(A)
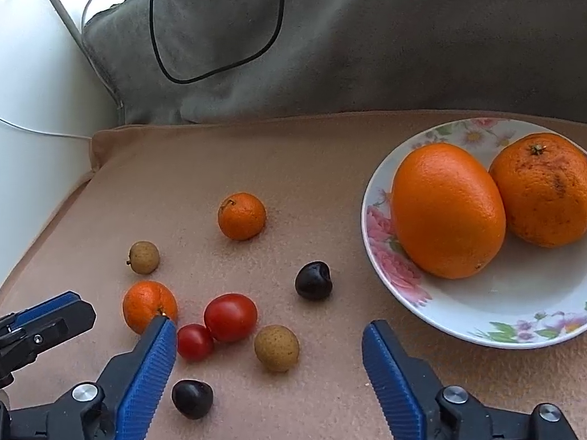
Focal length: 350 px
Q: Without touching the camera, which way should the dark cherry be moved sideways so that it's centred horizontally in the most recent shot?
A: right
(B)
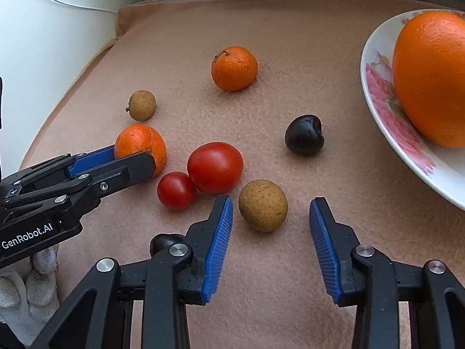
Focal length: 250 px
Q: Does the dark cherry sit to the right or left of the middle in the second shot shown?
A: right
